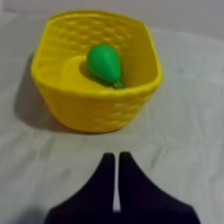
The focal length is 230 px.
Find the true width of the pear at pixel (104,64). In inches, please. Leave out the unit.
2.6
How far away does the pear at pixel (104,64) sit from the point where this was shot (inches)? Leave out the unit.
17.1
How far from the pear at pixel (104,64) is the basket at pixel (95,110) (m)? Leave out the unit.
0.148
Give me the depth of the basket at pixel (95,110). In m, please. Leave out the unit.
0.317
